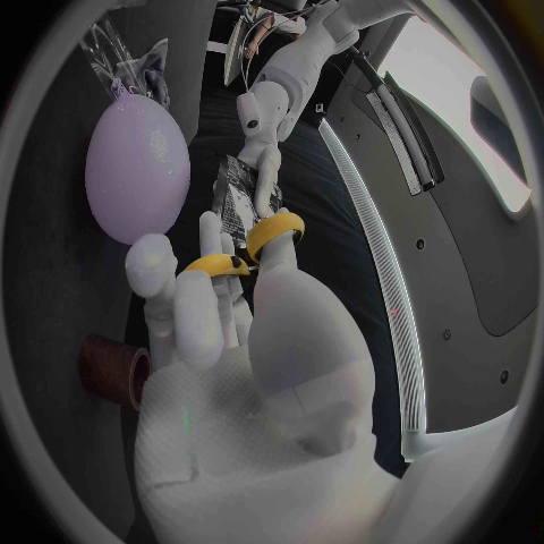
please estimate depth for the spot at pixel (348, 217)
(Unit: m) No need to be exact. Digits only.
1.4
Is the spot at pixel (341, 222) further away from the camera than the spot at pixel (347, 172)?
Nope.
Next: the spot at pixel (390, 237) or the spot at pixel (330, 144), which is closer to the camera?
spot at pixel (390, 237)
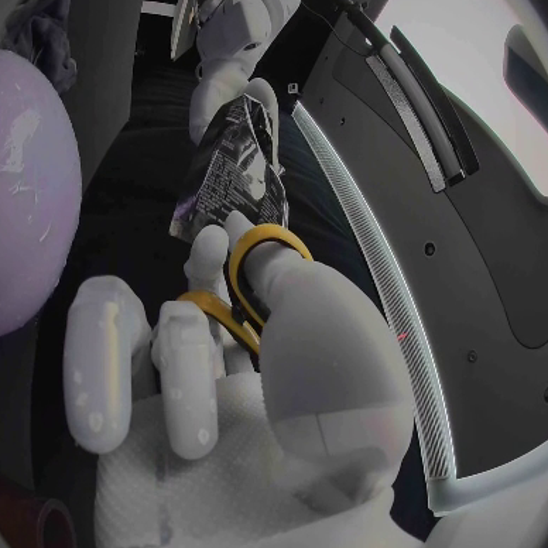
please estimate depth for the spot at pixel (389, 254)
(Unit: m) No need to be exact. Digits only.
1.3
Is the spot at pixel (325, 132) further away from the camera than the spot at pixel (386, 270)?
Yep.
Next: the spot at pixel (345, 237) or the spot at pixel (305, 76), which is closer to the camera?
spot at pixel (345, 237)
